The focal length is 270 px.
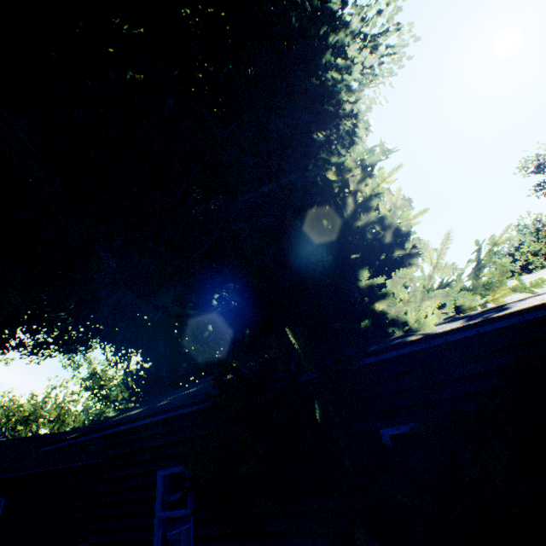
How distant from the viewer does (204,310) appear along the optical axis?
18.0ft

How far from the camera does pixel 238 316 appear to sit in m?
6.75

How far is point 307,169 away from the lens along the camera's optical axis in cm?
653

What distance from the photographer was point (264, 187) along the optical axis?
4914mm

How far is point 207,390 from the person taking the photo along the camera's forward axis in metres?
6.05

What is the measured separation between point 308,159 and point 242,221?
212 centimetres

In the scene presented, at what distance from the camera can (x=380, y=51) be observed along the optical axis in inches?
403

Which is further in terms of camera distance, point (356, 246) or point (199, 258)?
point (356, 246)

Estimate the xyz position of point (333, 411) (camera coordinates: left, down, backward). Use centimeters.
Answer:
(-76, 175, -345)

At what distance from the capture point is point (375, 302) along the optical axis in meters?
4.24

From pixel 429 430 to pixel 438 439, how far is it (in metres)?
0.25

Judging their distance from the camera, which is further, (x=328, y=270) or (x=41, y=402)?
(x=41, y=402)

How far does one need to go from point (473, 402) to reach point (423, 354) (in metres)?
1.06

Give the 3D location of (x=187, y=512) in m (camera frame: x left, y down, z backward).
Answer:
(1.70, 4.75, -5.42)

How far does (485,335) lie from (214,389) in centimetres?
495

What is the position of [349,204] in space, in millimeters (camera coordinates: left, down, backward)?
(-1572, -1414, -5621)

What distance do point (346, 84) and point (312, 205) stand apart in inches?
97.0

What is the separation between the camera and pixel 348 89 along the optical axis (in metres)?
5.61

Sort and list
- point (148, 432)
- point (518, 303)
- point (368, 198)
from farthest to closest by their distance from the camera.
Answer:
point (148, 432), point (368, 198), point (518, 303)

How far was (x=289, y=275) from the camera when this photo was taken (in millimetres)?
6723

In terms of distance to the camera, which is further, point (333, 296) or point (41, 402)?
point (41, 402)

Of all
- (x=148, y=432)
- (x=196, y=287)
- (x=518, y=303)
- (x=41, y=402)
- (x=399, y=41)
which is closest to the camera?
(x=518, y=303)

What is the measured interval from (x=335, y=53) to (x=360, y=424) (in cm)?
722
